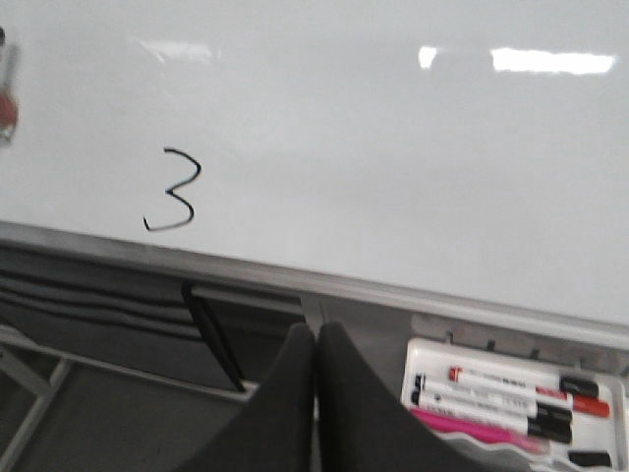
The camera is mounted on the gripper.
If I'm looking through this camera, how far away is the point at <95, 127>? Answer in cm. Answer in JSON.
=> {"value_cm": 41.3}
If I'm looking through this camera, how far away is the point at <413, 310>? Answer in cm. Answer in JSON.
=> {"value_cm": 37.8}
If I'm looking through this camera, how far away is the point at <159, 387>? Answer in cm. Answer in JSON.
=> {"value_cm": 126.0}
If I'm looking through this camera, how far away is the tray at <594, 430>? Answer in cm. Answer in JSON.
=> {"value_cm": 45.0}
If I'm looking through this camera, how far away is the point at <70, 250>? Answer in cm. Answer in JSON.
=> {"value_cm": 45.7}
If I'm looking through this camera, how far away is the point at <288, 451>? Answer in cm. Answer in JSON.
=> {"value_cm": 6.5}
